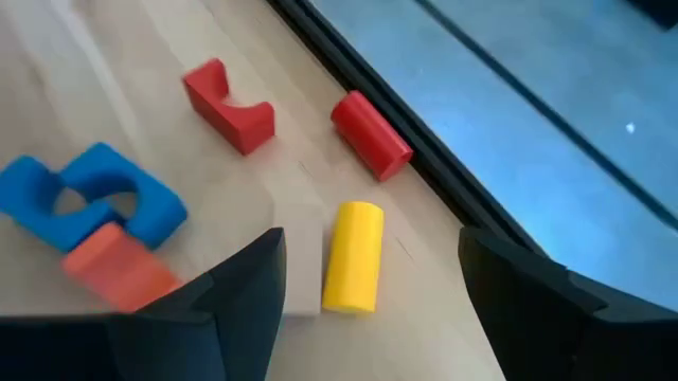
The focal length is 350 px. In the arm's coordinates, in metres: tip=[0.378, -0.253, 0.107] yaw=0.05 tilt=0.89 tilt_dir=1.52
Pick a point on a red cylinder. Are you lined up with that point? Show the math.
Red cylinder: pixel (370, 134)
Where the gripper would land, going straight down: (342, 305)
Offset right in the image ≈ 0.019 m
Offset up in the image ≈ 0.112 m
Image right, in the arm's axes = (cos(yaw), sin(yaw)) = (cos(0.05), sin(0.05)) = (0.999, 0.050)
Image up, in the arm's axes = (-sin(yaw), cos(yaw)) = (-0.050, 0.999)
Move = offset right * image right + offset up * image up = 0.019 * (0.999, 0.050) + 0.112 * (-0.050, 0.999) = (0.013, 0.113) m
Goal = tip + move = (0.378, -0.253) + (0.013, 0.113) = (0.391, -0.140) m
Distance to move = sqrt(0.013^2 + 0.113^2) = 0.114 m
Lined up (within 0.02 m)? 0.114 >= 0.02, so no
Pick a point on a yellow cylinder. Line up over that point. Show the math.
Yellow cylinder: pixel (353, 257)
Where the gripper would land, going straight down: (342, 305)
Offset right in the image ≈ 0.005 m
Offset up in the image ≈ 0.025 m
Image right, in the arm's axes = (cos(yaw), sin(yaw)) = (cos(0.05), sin(0.05)) = (0.999, 0.050)
Image up, in the arm's axes = (-sin(yaw), cos(yaw)) = (-0.050, 0.999)
Move = offset right * image right + offset up * image up = 0.005 * (0.999, 0.050) + 0.025 * (-0.050, 0.999) = (0.004, 0.025) m
Goal = tip + move = (0.378, -0.253) + (0.004, 0.025) = (0.382, -0.228) m
Distance to move = sqrt(0.004^2 + 0.025^2) = 0.025 m
Lined up before the move (within 0.02 m)? 0.025 >= 0.02, so no
